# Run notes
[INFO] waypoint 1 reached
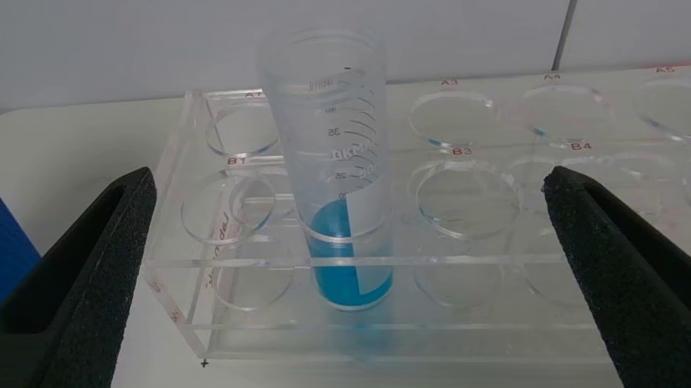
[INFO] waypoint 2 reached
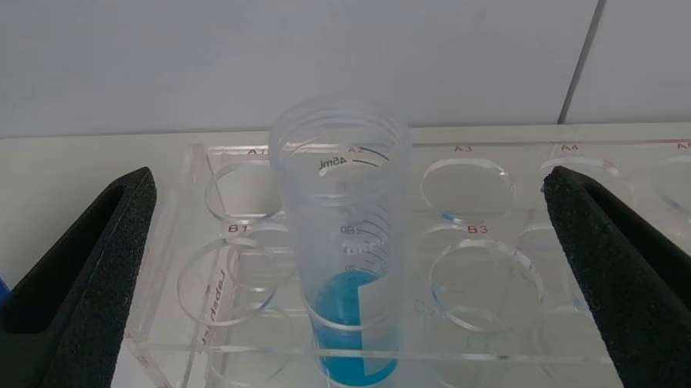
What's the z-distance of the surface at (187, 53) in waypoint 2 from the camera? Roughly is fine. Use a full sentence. From the lens, the surface at (187, 53) in waypoint 2 is about 266mm away.
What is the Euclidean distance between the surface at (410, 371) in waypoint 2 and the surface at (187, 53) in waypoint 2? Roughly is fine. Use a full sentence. A straight line from the surface at (410, 371) in waypoint 2 to the surface at (187, 53) in waypoint 2 would be 197mm long.
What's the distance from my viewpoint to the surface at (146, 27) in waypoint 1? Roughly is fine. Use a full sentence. The z-distance from the camera to the surface at (146, 27) in waypoint 1 is 279mm.
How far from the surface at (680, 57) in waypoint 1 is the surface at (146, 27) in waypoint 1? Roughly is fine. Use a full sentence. In the real scene, the surface at (146, 27) in waypoint 1 and the surface at (680, 57) in waypoint 1 are separated by 305mm, point to point.
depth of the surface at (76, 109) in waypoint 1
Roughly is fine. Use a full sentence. The depth of the surface at (76, 109) in waypoint 1 is 319mm.
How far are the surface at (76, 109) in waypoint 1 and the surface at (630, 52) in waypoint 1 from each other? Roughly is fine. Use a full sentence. From the surface at (76, 109) in waypoint 1 to the surface at (630, 52) in waypoint 1 it is 342mm.
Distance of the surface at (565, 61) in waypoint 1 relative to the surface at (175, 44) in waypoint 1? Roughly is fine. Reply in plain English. Straight-line distance, the surface at (175, 44) in waypoint 1 to the surface at (565, 61) in waypoint 1: 227mm.
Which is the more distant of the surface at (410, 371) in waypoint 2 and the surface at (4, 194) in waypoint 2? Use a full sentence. Comparing the surface at (4, 194) in waypoint 2 and the surface at (410, 371) in waypoint 2, the more distant object is the surface at (4, 194) in waypoint 2.
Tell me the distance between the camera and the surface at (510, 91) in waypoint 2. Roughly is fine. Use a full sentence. The distance from the camera to the surface at (510, 91) in waypoint 2 is 278mm.
